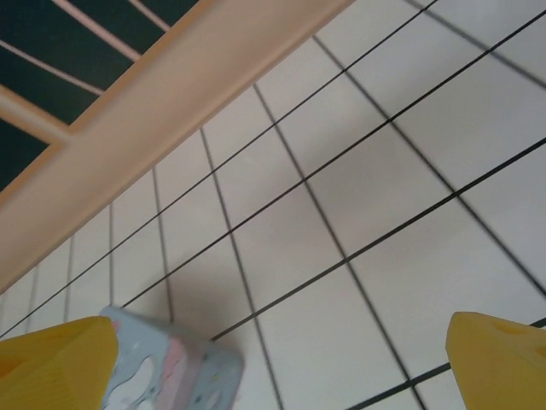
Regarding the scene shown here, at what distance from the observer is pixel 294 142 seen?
1.240 feet

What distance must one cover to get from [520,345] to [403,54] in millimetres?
344

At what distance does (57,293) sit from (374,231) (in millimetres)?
499

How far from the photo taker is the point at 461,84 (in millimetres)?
296

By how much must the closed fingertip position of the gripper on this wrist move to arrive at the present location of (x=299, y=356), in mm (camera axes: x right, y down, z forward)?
(20, 85, 179)

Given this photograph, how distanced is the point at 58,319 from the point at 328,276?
1.395ft

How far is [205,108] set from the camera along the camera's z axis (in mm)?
507

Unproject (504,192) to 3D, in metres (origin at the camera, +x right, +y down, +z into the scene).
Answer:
(0.168, -0.012, 0.241)

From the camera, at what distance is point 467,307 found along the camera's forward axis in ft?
0.735

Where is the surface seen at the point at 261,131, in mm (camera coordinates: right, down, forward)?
(-14, -95, 416)

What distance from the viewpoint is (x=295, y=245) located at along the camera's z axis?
31.9 cm

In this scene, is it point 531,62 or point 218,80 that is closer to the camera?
point 531,62

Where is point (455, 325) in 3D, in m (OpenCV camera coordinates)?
(0.049, 0.031, 0.089)

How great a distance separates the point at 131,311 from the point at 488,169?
1.311 ft

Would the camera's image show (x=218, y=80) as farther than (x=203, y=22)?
Yes

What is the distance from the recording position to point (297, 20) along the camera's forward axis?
457mm

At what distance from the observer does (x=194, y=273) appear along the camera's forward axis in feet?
1.234

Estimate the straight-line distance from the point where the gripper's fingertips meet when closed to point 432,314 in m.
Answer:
0.182

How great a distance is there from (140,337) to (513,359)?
0.267 meters

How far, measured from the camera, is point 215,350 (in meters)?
0.277

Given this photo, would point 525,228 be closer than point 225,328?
Yes

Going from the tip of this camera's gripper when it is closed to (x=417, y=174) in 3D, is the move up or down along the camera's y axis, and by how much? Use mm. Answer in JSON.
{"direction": "up", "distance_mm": 63}

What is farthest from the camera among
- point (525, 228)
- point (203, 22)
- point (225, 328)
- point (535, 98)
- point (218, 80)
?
point (218, 80)

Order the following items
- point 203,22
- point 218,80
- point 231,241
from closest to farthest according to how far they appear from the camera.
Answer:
point 231,241 → point 203,22 → point 218,80

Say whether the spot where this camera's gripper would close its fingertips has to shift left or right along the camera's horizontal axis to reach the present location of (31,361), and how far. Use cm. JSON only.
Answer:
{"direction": "left", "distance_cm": 5.1}

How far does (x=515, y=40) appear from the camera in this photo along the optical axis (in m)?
0.286

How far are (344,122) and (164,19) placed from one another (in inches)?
10.30
